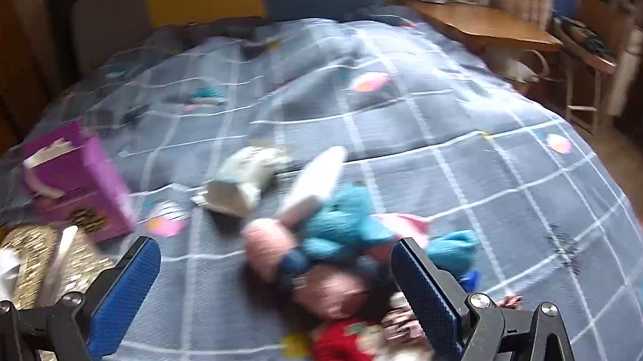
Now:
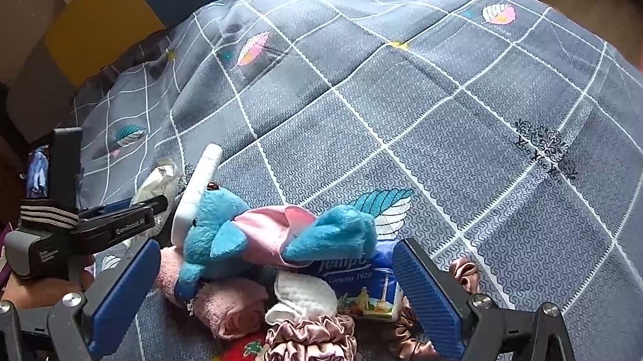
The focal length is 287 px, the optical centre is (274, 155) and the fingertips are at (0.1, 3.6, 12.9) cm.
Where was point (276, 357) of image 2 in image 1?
[406, 332]
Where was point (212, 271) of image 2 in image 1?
[342, 252]
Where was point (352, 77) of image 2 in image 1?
[450, 144]
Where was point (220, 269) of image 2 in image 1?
[347, 253]
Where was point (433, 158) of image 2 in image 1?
[496, 227]
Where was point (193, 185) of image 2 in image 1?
[320, 175]
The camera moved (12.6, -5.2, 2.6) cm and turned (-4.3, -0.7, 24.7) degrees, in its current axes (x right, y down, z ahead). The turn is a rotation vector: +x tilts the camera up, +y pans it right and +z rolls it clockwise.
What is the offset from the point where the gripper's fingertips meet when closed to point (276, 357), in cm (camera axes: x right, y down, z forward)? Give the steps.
Match in image 1: (406, 332)
Lens distortion: too large to triangulate
Depth: about 12.6 cm
Right of the camera: about 0.1 cm
Down from the camera: about 10.8 cm
From the fingertips = (right, down, depth) - fingertips = (0.1, 10.8, 12.6) - (0.1, 3.6, 12.9) = (0.0, 7.2, -0.3) cm
Between the fingers? no
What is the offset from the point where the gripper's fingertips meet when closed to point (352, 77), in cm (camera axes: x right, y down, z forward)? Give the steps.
Match in image 1: (450, 144)
Lens distortion: too large to triangulate
Depth: about 31.5 cm
Right of the camera: about 9.0 cm
Down from the camera: about -9.1 cm
From the fingertips = (right, down, depth) - fingertips = (9.0, -9.1, 31.5) - (0.1, 3.6, 12.9) = (8.9, -12.7, 18.6) cm
Between the fingers? no
